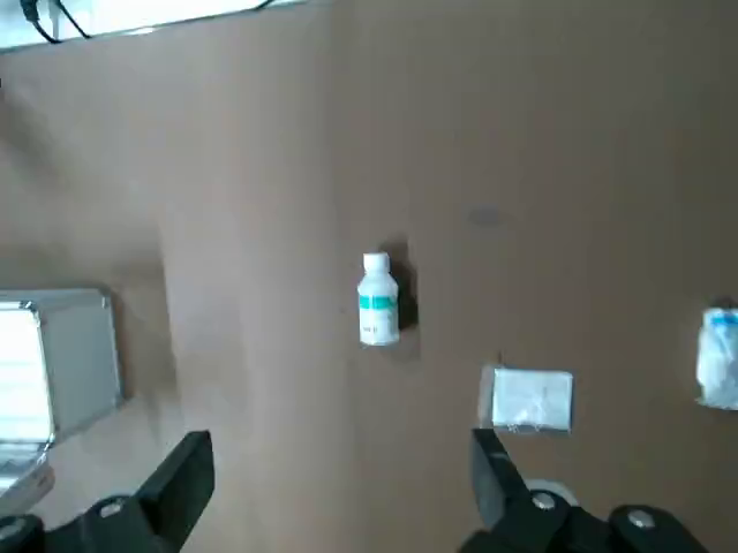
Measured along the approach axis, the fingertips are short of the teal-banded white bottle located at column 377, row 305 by 33.3 cm.
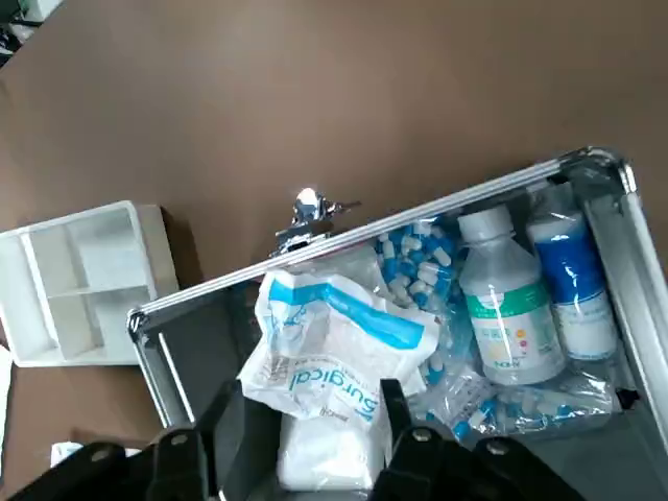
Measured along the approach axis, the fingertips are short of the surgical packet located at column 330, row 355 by 5.6 cm.
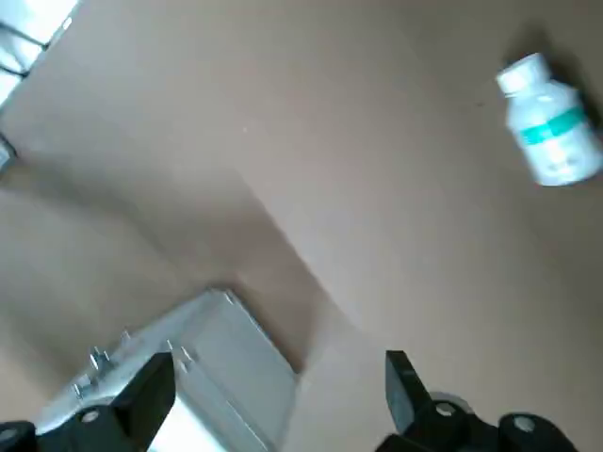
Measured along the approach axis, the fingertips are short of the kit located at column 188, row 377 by 14.2 cm.
